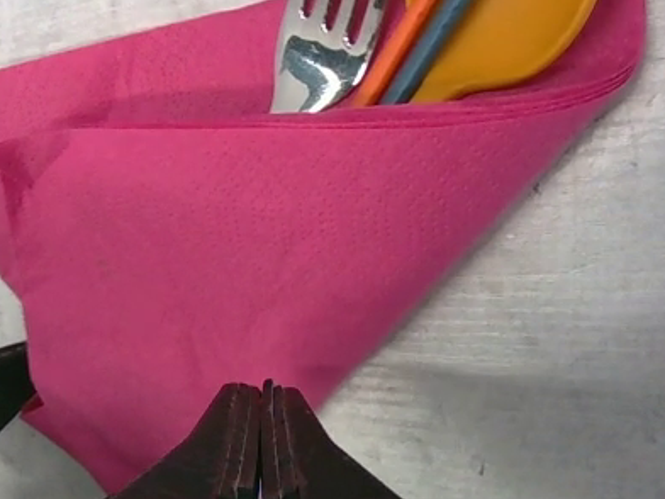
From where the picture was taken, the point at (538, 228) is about 6.1 inches away.
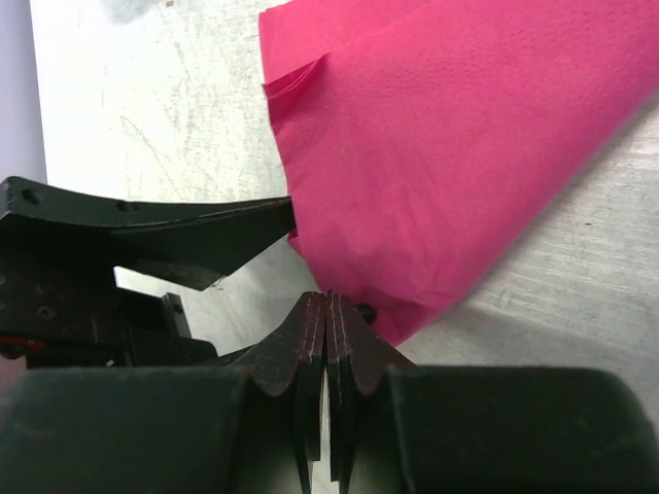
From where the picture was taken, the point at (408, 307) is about 5.9 inches away.
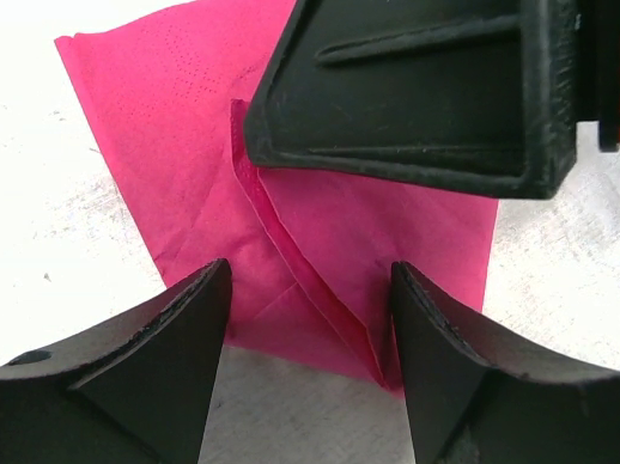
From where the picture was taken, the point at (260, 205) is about 5.7 inches away.
